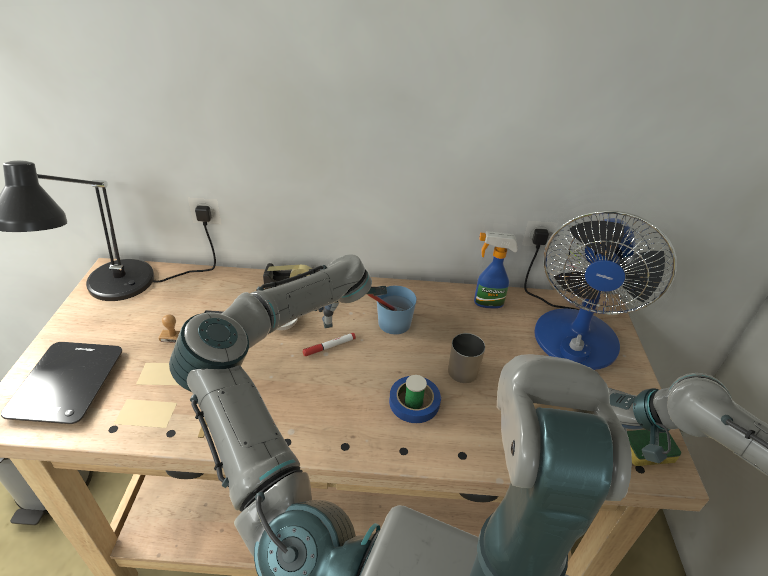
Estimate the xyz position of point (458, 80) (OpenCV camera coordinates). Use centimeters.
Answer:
(16.3, -45.4, 116.3)

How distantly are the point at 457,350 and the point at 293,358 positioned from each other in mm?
391

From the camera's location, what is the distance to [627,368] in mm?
1291

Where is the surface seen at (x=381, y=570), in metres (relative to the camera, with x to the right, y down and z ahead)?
(-0.002, 0.280, 0.527)

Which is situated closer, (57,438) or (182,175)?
(57,438)

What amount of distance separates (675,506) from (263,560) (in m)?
0.869

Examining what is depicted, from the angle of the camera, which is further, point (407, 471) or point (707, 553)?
point (707, 553)

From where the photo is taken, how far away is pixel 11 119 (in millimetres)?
1283

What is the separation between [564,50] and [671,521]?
5.471 feet

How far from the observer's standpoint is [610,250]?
1098 millimetres

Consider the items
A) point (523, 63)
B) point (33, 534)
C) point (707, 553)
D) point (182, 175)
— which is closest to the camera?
point (523, 63)

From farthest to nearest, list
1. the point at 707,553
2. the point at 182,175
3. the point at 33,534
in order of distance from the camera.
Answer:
the point at 33,534, the point at 707,553, the point at 182,175

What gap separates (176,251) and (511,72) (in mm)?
1004

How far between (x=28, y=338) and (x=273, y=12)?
1.391 metres

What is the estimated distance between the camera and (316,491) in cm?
168.7

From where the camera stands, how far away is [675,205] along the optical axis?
52.19 inches

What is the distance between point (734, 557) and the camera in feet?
5.074

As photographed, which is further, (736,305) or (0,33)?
(736,305)

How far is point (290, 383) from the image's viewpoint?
1210 millimetres

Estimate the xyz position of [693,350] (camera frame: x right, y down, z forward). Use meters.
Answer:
(0.953, 0.192, 1.637)

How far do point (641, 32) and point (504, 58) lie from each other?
0.274m

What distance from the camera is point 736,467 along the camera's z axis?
156.6 cm

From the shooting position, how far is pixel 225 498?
165.6cm
